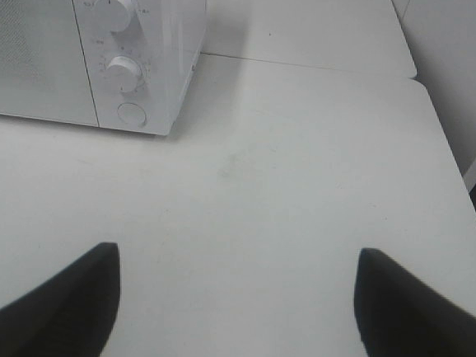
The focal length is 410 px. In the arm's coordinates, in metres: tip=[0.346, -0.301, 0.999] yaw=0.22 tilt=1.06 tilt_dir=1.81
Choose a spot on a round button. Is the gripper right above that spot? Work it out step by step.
Round button: pixel (132, 114)
Where the gripper would land: below the image
Gap right in the image ≈ -0.135 m
Gap up in the image ≈ 0.327 m
Image right, in the arm's axes = (cos(yaw), sin(yaw)) = (cos(0.22), sin(0.22)) = (0.976, 0.218)
Image up, in the arm's axes = (-sin(yaw), cos(yaw)) = (-0.218, 0.976)
Move = gap right * image right + gap up * image up = -0.135 * (0.976, 0.218) + 0.327 * (-0.218, 0.976) = (-0.203, 0.290) m
Goal = tip + move = (0.346, -0.301) + (-0.203, 0.290) = (0.143, -0.011) m
Distance to move = sqrt((-0.203)^2 + 0.290^2) = 0.354 m
Lined up (within 0.02 m)? 0.354 >= 0.02, so no
